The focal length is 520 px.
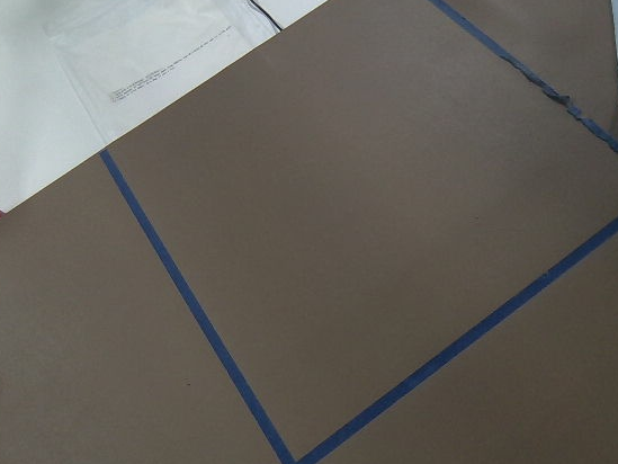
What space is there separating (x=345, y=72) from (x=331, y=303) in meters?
0.262

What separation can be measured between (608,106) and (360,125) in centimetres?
23.9

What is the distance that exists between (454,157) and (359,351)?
0.689 feet

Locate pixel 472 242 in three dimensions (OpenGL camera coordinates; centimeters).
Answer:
(14.8, -1.0, -46.9)

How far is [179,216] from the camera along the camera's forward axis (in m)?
0.542

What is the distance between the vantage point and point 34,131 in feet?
2.556

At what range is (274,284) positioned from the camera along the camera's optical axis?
0.491 metres

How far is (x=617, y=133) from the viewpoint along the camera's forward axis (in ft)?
1.585

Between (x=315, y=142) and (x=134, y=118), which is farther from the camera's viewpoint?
(x=134, y=118)

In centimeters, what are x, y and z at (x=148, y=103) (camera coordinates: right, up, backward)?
(-22.8, 18.3, -75.6)

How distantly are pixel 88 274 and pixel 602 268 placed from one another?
1.581 ft

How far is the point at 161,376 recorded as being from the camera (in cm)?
47.5

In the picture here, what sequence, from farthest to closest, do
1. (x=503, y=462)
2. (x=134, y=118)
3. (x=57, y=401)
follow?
(x=134, y=118), (x=57, y=401), (x=503, y=462)

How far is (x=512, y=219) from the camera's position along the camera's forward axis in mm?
470

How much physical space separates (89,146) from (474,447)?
0.625m

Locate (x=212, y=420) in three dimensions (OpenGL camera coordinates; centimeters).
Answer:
(-8.3, -16.2, -45.0)

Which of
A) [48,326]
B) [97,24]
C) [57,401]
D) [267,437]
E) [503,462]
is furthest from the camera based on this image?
[97,24]

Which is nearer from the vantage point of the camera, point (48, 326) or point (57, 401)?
point (57, 401)

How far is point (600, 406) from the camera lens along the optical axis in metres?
0.395

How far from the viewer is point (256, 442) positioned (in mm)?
435

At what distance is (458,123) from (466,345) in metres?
0.223

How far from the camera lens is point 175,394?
466mm

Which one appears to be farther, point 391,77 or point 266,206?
point 391,77
